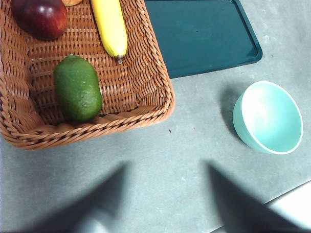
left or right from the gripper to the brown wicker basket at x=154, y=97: left
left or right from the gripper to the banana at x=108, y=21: left
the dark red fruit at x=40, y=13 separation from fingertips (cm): 26
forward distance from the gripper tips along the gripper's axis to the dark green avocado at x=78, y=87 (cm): 16
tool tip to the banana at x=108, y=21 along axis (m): 0.25
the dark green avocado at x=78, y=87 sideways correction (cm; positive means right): -10
